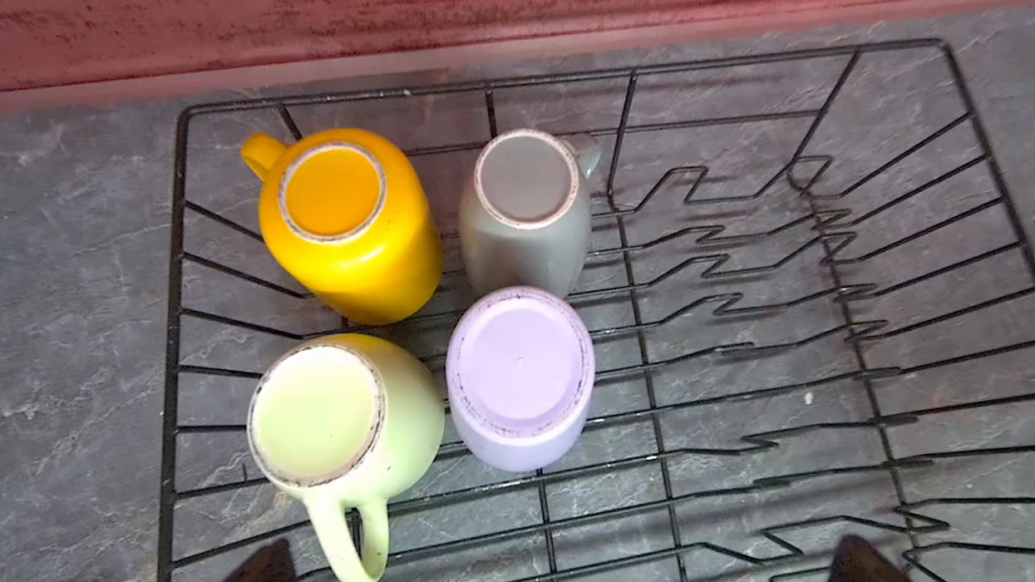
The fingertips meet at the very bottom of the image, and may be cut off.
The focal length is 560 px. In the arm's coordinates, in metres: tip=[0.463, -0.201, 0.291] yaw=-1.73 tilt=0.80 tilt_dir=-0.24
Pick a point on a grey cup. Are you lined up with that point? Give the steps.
Grey cup: at (525, 197)
Spot straight below the gripper: (520, 491)
Error right in the image: about -0.002 m
Error up in the image: about 0.131 m
Image right, in the arm's axes = (cos(yaw), sin(yaw)) = (cos(-1.73), sin(-1.73)) = (-0.159, -0.987)
Image up, in the arm's axes = (-sin(yaw), cos(yaw)) = (0.987, -0.159)
Move = error right * image right + error up * image up = -0.002 * (-0.159, -0.987) + 0.131 * (0.987, -0.159) = (0.130, -0.019) m
Goal = tip + move = (0.463, -0.201) + (0.130, -0.019) = (0.593, -0.220) m
Length of the move = sqrt(0.130^2 + (-0.019)^2) = 0.131 m
Lined up (within 0.02 m)? 0.131 >= 0.02, so no
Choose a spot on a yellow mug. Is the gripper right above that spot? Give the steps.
Yellow mug: at (342, 214)
Spot straight below the gripper: (520, 491)
Error right in the image: about -0.090 m
Error up in the image: about 0.122 m
Image right, in the arm's axes = (cos(yaw), sin(yaw)) = (cos(-1.73), sin(-1.73)) = (-0.159, -0.987)
Image up, in the arm's axes = (-sin(yaw), cos(yaw)) = (0.987, -0.159)
Move = error right * image right + error up * image up = -0.090 * (-0.159, -0.987) + 0.122 * (0.987, -0.159) = (0.135, 0.069) m
Goal = tip + move = (0.463, -0.201) + (0.135, 0.069) = (0.598, -0.132) m
Length of the move = sqrt(0.135^2 + 0.069^2) = 0.152 m
Lined up (within 0.02 m)? 0.152 >= 0.02, so no
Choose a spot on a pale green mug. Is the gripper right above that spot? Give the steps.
Pale green mug: at (347, 411)
Spot straight below the gripper: (520, 491)
Error right in the image: about -0.077 m
Error up in the image: about 0.036 m
Image right, in the arm's axes = (cos(yaw), sin(yaw)) = (cos(-1.73), sin(-1.73)) = (-0.159, -0.987)
Image up, in the arm's axes = (-sin(yaw), cos(yaw)) = (0.987, -0.159)
Move = error right * image right + error up * image up = -0.077 * (-0.159, -0.987) + 0.036 * (0.987, -0.159) = (0.048, 0.070) m
Goal = tip + move = (0.463, -0.201) + (0.048, 0.070) = (0.511, -0.131) m
Length of the move = sqrt(0.048^2 + 0.070^2) = 0.085 m
Lined up (within 0.02 m)? 0.085 >= 0.02, so no
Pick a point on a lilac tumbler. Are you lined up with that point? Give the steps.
Lilac tumbler: at (519, 363)
Spot straight below the gripper: (520, 491)
Error right in the image: about -0.004 m
Error up in the image: about 0.052 m
Image right, in the arm's axes = (cos(yaw), sin(yaw)) = (cos(-1.73), sin(-1.73)) = (-0.159, -0.987)
Image up, in the arm's axes = (-sin(yaw), cos(yaw)) = (0.987, -0.159)
Move = error right * image right + error up * image up = -0.004 * (-0.159, -0.987) + 0.052 * (0.987, -0.159) = (0.052, -0.004) m
Goal = tip + move = (0.463, -0.201) + (0.052, -0.004) = (0.515, -0.205) m
Length of the move = sqrt(0.052^2 + (-0.004)^2) = 0.052 m
Lined up (within 0.02 m)? 0.052 >= 0.02, so no
